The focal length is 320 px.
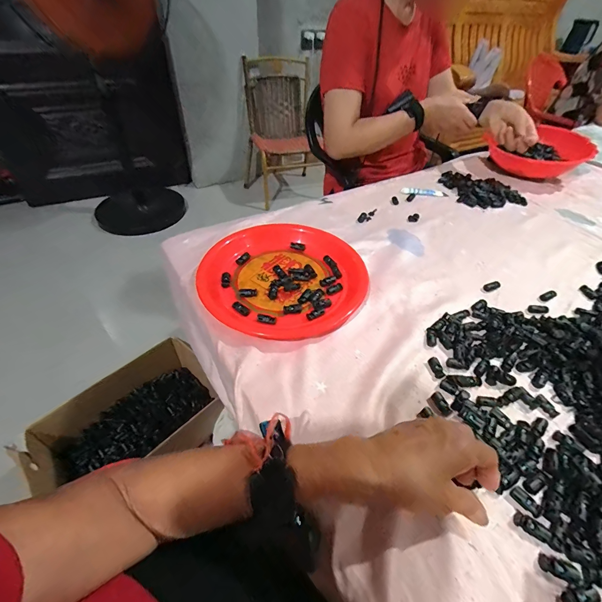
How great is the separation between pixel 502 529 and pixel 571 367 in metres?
0.225

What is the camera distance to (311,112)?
0.924 meters

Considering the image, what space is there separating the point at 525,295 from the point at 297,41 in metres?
1.820

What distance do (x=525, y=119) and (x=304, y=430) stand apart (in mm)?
812

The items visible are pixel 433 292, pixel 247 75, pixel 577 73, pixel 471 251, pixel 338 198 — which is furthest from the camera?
pixel 247 75

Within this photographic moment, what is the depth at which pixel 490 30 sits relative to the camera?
1.894 meters

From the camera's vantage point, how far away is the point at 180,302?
1.771ft

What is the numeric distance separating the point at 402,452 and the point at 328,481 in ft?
0.217

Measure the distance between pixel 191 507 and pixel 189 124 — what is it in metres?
1.569

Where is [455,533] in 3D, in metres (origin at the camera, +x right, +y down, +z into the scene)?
(0.141, 0.212, 0.290)

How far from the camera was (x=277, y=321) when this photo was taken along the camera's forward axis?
45.3 centimetres

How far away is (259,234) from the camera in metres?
0.568

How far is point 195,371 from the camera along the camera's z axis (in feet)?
2.784

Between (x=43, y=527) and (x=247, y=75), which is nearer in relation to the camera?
(x=43, y=527)

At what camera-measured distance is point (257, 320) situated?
1.483 feet

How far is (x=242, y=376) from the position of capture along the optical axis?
1.280 ft

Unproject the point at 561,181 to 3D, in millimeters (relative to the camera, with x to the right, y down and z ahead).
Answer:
(664, -304, 814)

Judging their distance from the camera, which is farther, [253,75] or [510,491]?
[253,75]

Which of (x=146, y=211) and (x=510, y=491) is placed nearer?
(x=510, y=491)

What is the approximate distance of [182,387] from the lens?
2.683ft

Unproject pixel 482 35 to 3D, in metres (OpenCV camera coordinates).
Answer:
(1.075, -1.572, 1.890)

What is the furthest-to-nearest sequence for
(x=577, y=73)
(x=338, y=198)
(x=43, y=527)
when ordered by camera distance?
(x=577, y=73), (x=338, y=198), (x=43, y=527)

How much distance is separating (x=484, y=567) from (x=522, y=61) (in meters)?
2.823
